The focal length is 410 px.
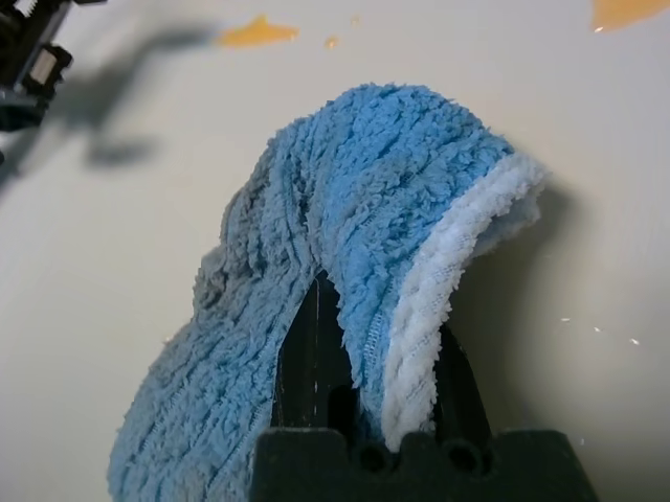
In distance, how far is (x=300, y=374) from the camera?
84mm

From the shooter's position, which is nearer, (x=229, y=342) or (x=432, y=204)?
(x=432, y=204)

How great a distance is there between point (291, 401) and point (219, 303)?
6.6 cm

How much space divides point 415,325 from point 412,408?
0.050ft

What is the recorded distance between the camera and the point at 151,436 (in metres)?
0.124

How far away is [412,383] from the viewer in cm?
7.7

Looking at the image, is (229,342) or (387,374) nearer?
(387,374)

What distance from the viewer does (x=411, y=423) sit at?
7.5 cm

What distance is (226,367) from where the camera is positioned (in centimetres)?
12.3

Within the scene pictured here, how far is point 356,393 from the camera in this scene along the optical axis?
3.21 inches

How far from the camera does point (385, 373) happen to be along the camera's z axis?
0.079 metres

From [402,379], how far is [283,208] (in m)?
0.069

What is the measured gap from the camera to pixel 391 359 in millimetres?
79

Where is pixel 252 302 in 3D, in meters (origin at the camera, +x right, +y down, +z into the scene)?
(-0.024, 0.017, 0.132)

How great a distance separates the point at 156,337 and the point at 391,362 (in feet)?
0.455

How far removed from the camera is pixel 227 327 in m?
0.132

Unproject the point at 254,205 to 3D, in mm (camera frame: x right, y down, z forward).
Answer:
(-25, -15, 138)

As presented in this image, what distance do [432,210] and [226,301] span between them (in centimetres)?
7.8

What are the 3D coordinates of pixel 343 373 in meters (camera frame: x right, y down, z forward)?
(0.003, 0.025, 0.083)

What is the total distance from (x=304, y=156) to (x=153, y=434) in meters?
0.096
